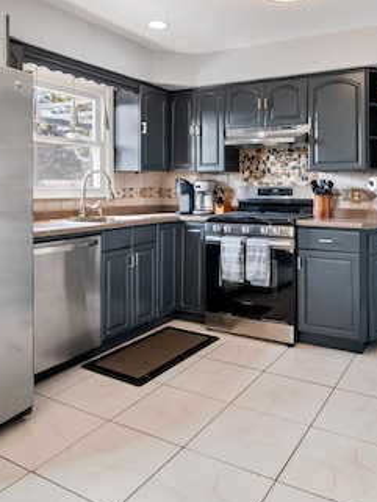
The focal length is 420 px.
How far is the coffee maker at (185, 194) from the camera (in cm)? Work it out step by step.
Endpoints: (185, 178), (185, 214)
Physical span ≈ 32.9 cm
Span in the image = 214 - 178 = 36 px
Depth = focal length × physical span / span in the image = 420 × 32.9 / 36 = 383.8 cm
